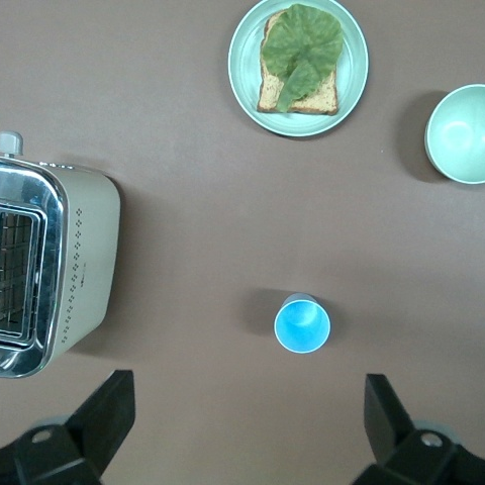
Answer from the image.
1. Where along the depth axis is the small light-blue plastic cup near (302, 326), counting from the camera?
About 60.7 cm from the camera.
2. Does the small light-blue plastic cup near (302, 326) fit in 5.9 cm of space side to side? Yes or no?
No
